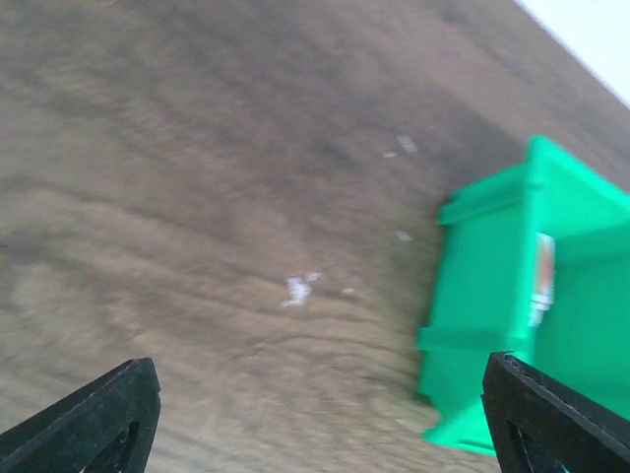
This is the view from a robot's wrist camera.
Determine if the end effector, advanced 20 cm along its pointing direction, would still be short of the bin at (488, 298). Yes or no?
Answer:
No
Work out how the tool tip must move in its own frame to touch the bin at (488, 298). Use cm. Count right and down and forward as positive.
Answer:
(9.5, 4.9, 11.1)
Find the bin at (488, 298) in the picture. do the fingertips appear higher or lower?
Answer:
Lower
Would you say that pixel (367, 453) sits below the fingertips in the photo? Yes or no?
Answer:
Yes
